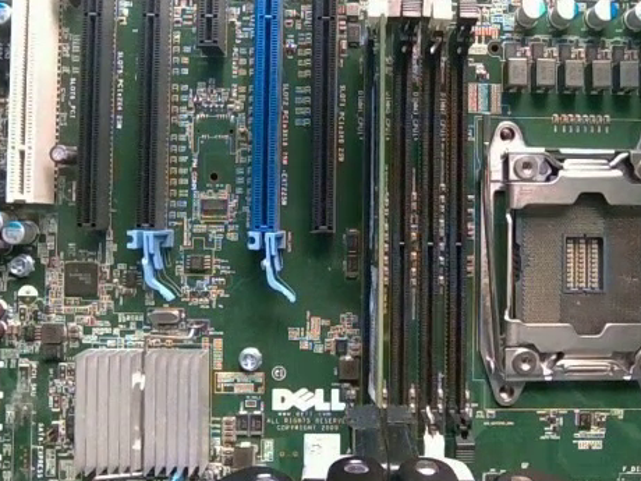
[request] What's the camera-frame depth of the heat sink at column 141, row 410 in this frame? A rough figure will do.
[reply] 20cm
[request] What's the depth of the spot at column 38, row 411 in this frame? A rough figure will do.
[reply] 21cm
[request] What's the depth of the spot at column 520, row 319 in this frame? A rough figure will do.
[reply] 20cm
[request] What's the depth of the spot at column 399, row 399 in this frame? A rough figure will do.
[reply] 20cm
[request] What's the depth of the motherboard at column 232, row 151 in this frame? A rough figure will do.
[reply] 20cm
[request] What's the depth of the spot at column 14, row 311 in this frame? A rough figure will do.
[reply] 21cm
